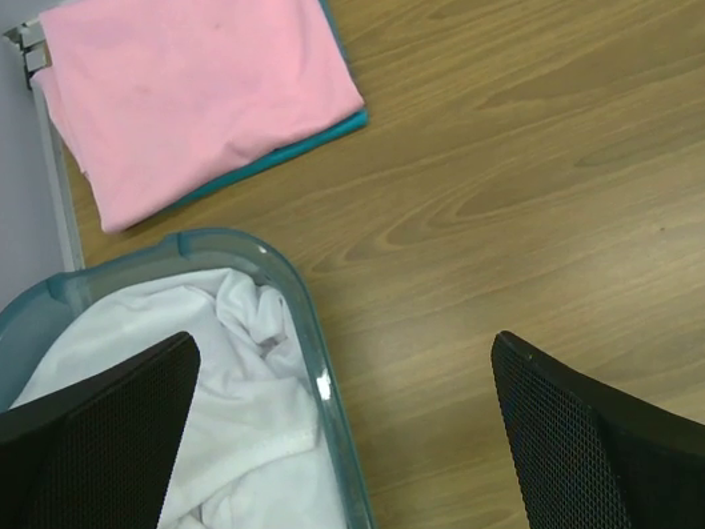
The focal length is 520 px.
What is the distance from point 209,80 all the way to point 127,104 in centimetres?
7.4

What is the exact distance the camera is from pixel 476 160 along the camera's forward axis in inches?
16.20

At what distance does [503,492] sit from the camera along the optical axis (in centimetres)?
35.6

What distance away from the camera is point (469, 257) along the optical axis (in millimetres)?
396

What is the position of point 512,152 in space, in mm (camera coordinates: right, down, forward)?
(125, -87, 407)

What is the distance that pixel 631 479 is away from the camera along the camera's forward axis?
0.07 meters

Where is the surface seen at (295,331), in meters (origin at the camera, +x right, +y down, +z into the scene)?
(-0.037, 0.043, 0.335)

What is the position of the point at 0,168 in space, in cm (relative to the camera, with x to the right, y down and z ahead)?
(-30.7, -8.3, 45.9)

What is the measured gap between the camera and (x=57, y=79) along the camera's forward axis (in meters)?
0.46

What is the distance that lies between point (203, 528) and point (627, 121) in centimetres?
40.7

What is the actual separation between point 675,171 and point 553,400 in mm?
357

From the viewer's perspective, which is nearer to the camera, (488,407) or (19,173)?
(488,407)

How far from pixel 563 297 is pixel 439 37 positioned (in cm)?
23.8

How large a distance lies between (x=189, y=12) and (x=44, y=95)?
150 millimetres

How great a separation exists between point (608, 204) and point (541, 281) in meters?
0.08

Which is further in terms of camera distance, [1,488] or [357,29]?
[357,29]

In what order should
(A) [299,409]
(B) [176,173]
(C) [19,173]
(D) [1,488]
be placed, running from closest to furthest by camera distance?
(D) [1,488]
(A) [299,409]
(B) [176,173]
(C) [19,173]

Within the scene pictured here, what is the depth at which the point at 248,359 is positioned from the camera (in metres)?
0.33

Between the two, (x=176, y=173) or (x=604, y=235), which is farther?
(x=176, y=173)

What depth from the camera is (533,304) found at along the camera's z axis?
0.38m

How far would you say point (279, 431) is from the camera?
0.32m

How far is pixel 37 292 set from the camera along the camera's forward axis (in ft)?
1.31

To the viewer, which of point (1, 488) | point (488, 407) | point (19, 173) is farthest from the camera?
point (19, 173)
